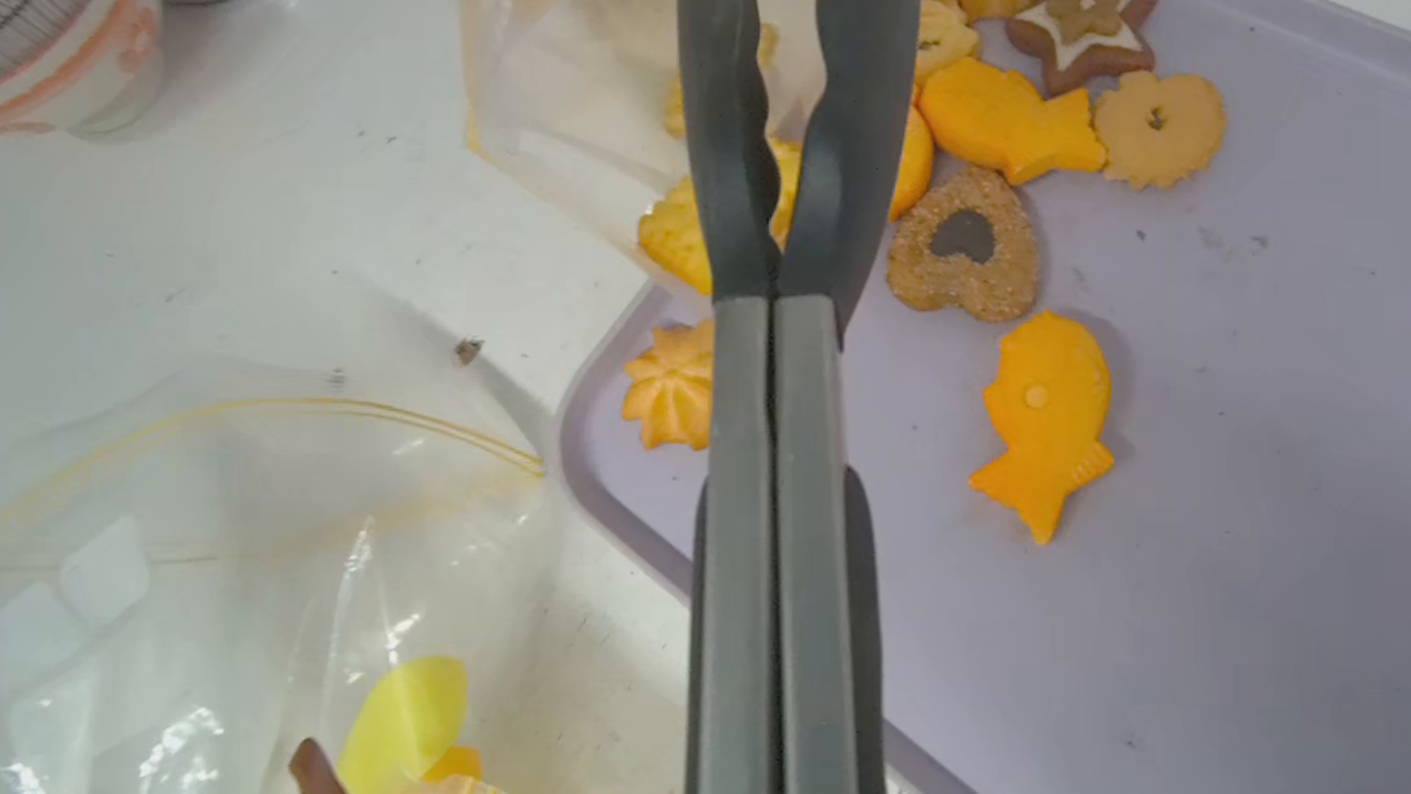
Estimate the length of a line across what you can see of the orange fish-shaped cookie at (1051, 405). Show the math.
Physical span ≈ 6.3 cm
Edge pixels: (1031, 532), (1066, 318)
Span in pixels = √((1066 - 1031)² + (532 - 318)²) = 217 px
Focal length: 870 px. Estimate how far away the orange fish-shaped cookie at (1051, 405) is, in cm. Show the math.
Depth = focal length · physical span / span in pixels = 870 · 6.3 / 217 = 25.3 cm
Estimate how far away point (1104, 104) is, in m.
0.295
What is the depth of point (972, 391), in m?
0.275
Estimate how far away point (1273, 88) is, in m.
0.297
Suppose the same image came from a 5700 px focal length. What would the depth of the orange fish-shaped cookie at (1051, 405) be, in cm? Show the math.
Depth = focal length · physical span / span in pixels = 5700 · 6.3 / 217 = 165.5 cm
